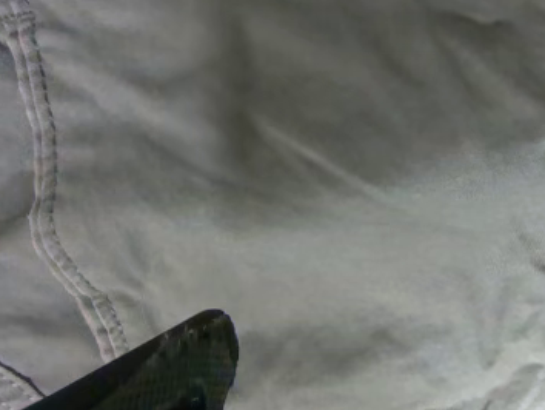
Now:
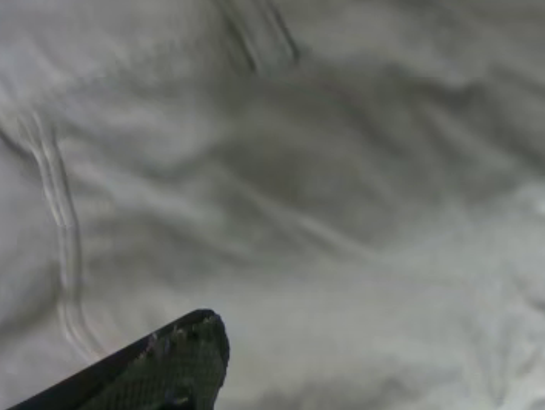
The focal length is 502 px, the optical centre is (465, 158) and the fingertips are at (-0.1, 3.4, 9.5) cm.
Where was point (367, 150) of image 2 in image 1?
[382, 80]
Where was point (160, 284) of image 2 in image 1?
[143, 204]
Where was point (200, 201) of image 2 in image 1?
[194, 117]
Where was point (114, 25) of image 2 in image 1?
out of view
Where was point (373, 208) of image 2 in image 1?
[383, 145]
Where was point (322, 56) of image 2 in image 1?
out of view
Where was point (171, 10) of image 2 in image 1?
out of view
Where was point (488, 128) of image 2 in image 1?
[514, 72]
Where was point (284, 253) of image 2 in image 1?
[280, 184]
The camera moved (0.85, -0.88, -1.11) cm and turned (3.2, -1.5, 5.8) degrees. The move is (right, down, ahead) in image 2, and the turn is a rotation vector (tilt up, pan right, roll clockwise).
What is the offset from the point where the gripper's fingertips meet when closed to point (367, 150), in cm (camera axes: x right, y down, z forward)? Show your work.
In image 1: (382, 80)
Lens distortion: small
Without the rotation = (382, 80) rotated by (-3.2, 1.5, -5.8) degrees = (390, 117)
Disparity in y = 117 − 150 = -33 px
Pixels from centre = 117 − 158 = -41 px
Depth = (focal length × move down − pixels from centre × move ahead) ÷ disparity = (502 × (-0.88) − (-41) × (-1.11)) ÷ (-33) = (-441.76 − 45.51) ÷ (-33) = -487.27 ÷ (-33) = 14.8 cm
Right of the camera = (x − centre x) × depth ÷ focal length = (367 − 465) × 14.8 ÷ 502 = -2.9 cm
Down from the camera = (y − centre y) × depth ÷ focal length = (150 − 158) × 14.8 ÷ 502 = -0.2 cm
Offset = (right, down, depth) − fingertips = (-2.9, -0.2, 14.8) − (-0.1, 3.4, 9.5) = (-2.8, -3.6, 5.3) cm
Between the fingers? no
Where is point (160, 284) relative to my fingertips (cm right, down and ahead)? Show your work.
In image 1: (143, 204)
Lens distortion: small
Without the rotation = (143, 204) rotated by (-3.2, 1.5, -5.8) degrees = (166, 263)
Disparity in y = 263 − 284 = -21 px
Pixels from centre = 263 − 158 = 105 px
Depth = (focal length × move down − pixels from centre × move ahead) ÷ disparity = (502 × (-0.88) − 105 × (-1.11)) ÷ (-21) = (-441.76 − (-116.55)) ÷ (-21) = -325.21 ÷ (-21) = 15.5 cm
Right of the camera ≈ -9.6 cm
Down from the camera ≈ 4.0 cm
Offset = (right, down, depth) − fingertips = (-9.6, 4.0, 15.5) − (-0.1, 3.4, 9.5) = (-9.5, 0.6, 6.0) cm
Between the fingers? no
